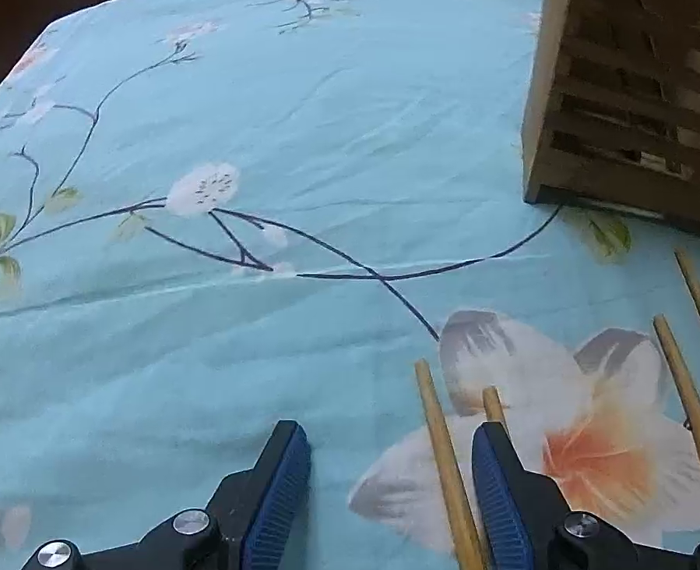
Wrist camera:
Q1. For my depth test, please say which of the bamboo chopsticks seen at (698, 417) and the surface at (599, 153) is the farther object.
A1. The surface at (599, 153)

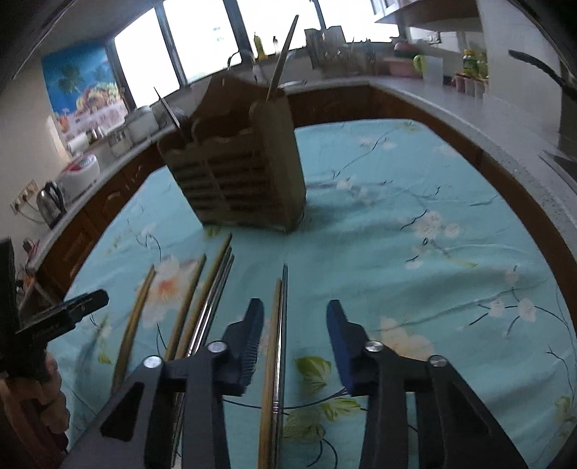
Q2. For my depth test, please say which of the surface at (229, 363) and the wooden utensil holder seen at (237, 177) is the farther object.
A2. The wooden utensil holder seen at (237, 177)

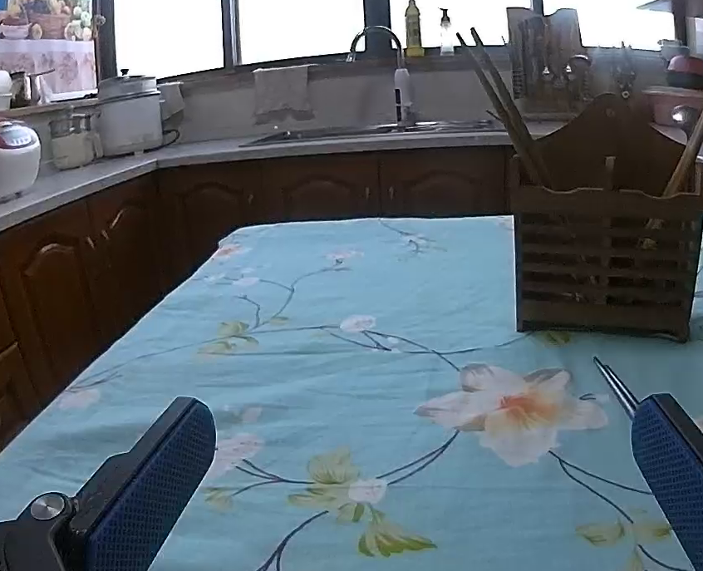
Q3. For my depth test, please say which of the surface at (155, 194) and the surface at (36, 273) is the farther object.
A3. The surface at (155, 194)

